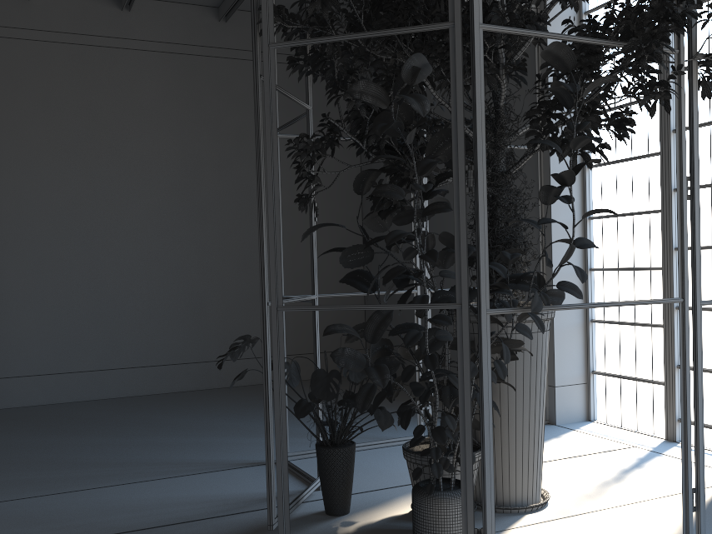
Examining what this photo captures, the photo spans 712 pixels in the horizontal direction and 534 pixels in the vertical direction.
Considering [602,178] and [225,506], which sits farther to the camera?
[602,178]

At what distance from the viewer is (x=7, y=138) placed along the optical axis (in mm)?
7503

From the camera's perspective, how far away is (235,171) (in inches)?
335

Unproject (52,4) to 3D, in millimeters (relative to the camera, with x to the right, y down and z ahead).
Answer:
(-3149, -2722, 7706)

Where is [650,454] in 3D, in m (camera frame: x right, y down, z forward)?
(2.00, 1.27, 5.01)

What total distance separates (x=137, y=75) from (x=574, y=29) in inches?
209

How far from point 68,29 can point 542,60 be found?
16.1 feet

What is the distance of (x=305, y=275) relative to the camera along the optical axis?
348 inches

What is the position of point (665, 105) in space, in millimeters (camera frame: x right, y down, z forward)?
(1326, -691, 3201)

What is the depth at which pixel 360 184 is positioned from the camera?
3.97 metres

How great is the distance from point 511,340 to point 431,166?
2.84 feet

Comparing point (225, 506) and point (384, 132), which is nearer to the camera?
point (384, 132)

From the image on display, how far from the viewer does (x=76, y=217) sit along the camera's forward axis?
7.76 metres

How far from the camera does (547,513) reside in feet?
12.7

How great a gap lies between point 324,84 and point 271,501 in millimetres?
6388

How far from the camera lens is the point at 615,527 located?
3.64 m

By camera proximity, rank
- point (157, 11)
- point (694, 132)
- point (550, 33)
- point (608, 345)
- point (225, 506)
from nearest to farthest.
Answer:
1. point (550, 33)
2. point (694, 132)
3. point (225, 506)
4. point (608, 345)
5. point (157, 11)

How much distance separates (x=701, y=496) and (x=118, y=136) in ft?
21.8

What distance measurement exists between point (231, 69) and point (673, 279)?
541cm

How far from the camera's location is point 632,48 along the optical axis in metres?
3.15

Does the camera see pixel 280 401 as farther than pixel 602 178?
No

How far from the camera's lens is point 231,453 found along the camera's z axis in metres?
5.33

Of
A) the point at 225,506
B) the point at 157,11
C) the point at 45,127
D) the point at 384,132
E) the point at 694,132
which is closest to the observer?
the point at 384,132
